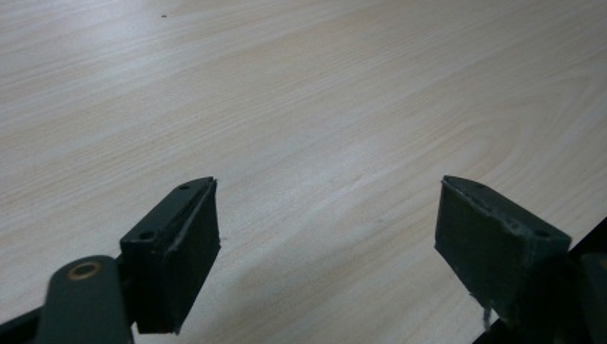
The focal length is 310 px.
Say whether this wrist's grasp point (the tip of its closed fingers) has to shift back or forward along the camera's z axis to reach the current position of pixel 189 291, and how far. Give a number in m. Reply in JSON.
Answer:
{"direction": "back", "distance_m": 0.038}

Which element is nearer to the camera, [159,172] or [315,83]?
[159,172]

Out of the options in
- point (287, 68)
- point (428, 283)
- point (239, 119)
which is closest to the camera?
point (428, 283)

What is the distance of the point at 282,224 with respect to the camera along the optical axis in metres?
0.142

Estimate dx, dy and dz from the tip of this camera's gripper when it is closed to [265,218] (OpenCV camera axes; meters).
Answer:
(-0.027, 0.014, 0.029)

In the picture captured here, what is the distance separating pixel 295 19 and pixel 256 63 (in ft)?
0.170

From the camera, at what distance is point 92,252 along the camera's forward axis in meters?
0.128

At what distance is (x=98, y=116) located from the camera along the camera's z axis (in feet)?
0.531

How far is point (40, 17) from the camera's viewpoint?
7.61 inches

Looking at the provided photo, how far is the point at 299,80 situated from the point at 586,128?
176 millimetres

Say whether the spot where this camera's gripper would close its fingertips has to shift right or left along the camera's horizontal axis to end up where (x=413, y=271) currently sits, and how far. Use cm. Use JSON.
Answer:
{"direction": "right", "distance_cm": 3.8}

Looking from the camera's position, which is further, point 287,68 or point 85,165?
point 287,68

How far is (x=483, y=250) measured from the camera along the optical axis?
0.245 feet

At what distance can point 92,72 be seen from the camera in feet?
0.577

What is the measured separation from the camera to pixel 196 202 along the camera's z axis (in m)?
0.082

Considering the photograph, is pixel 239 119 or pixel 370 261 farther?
pixel 239 119

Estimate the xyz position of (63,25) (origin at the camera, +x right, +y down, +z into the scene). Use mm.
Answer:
(-150, -92, 192)

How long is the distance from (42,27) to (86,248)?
151 mm

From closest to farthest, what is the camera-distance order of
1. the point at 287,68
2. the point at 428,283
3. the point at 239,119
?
the point at 428,283
the point at 239,119
the point at 287,68

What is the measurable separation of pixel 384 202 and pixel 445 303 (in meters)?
0.050

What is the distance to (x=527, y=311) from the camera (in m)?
0.065

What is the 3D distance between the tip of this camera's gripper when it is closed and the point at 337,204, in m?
0.037

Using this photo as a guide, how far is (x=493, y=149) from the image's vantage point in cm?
17.3

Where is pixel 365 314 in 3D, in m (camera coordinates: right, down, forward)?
(0.025, 0.058, 0.126)

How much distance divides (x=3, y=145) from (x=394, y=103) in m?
0.203

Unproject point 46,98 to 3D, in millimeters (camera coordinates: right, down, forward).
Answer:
(-137, -39, 164)

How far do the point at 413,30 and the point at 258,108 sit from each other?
130mm
